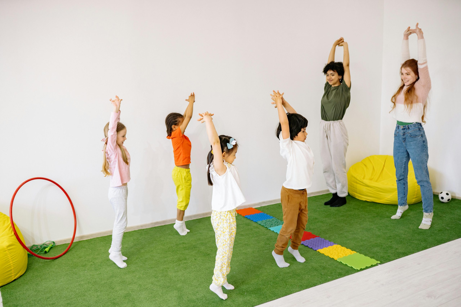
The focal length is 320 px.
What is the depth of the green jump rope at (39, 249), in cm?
298.4
